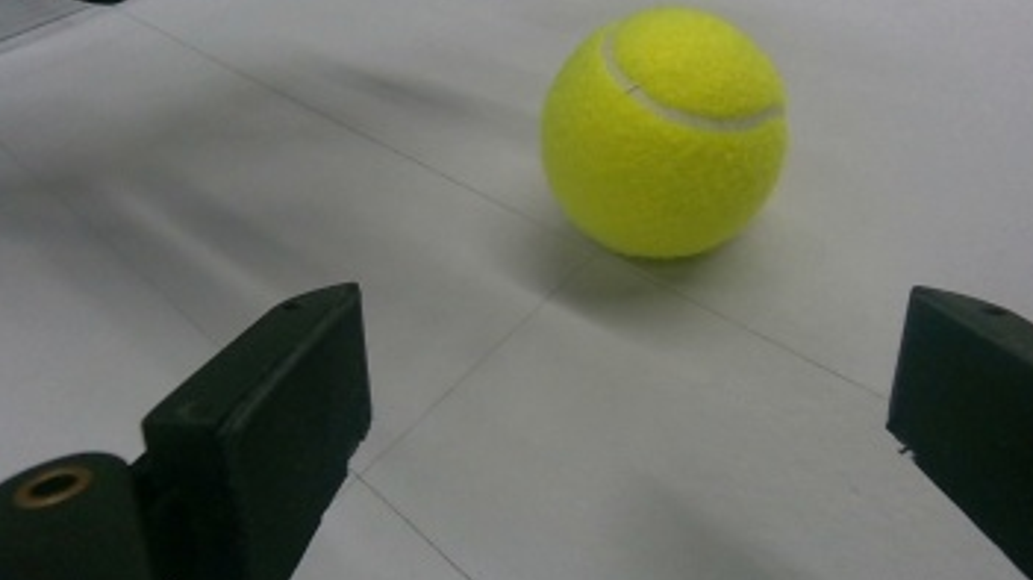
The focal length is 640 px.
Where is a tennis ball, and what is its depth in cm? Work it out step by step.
Location: (663, 128)
Edges: (663, 10), (663, 257)
Span in the image = 257 - 10 = 247 px
Real span ≈ 6.2 cm
Depth = focal length · real span / span in the image = 640 · 6.2 / 247 = 16.1 cm
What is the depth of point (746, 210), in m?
0.159
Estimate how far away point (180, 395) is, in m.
0.065
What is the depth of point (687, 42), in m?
0.152
